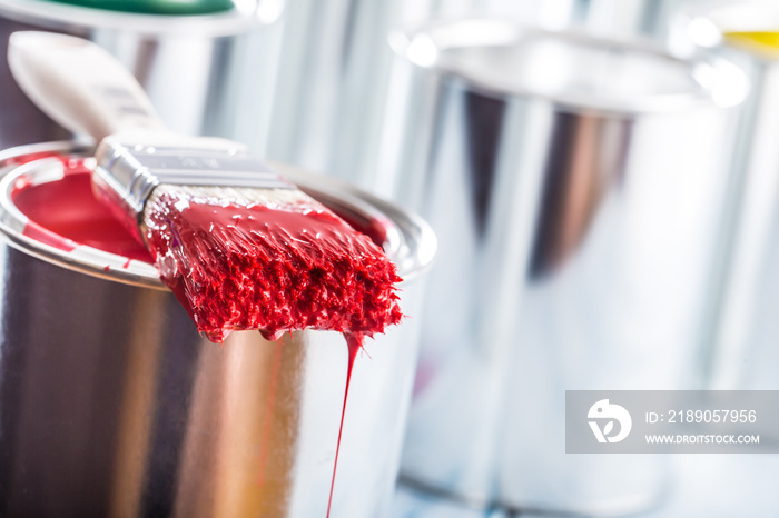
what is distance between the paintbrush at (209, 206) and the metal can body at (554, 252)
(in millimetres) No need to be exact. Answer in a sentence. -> Measured point to point, the paintbrush at (209, 206) and the metal can body at (554, 252) are 161 millimeters apart.
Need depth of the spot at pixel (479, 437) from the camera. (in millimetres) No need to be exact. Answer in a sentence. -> In this image, the depth of the spot at pixel (479, 437) is roughly 497 millimeters.
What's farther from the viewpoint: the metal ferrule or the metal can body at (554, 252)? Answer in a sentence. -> Of the metal ferrule and the metal can body at (554, 252), the one sitting further away is the metal can body.
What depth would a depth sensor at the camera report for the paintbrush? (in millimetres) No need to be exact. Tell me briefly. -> The depth of the paintbrush is 354 millimeters.
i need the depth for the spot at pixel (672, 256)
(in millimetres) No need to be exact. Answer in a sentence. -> The camera is separated from the spot at pixel (672, 256) by 498 millimeters.
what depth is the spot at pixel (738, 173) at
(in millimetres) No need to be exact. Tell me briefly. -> The depth of the spot at pixel (738, 173) is 572 millimeters.
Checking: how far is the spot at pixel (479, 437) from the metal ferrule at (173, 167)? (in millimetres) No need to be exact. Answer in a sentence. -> The distance separating the spot at pixel (479, 437) and the metal ferrule at (173, 167) is roughly 167 millimeters.
